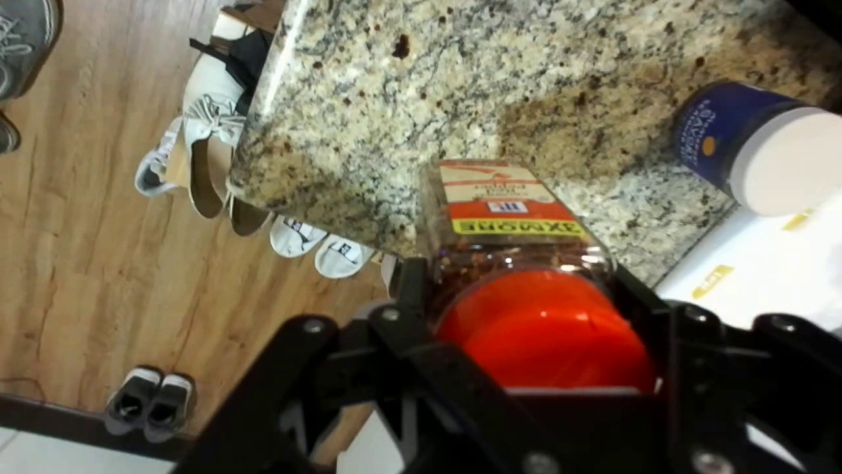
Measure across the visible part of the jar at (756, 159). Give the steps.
Actual size ≈ 6.8 cm
Opposite edges: (743, 205), (777, 93)
Size in the image = √((777 - 743)² + (205 - 93)²) = 117 px
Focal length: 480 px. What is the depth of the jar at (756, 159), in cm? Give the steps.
Depth = focal length · actual size / size in the image = 480 · 6.8 / 117 = 27.9 cm
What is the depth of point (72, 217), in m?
1.287
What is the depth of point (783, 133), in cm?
26.4
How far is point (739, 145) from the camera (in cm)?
27.9
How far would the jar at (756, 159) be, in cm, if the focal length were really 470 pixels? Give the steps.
Depth = focal length · actual size / size in the image = 470 · 6.8 / 117 = 27.3 cm
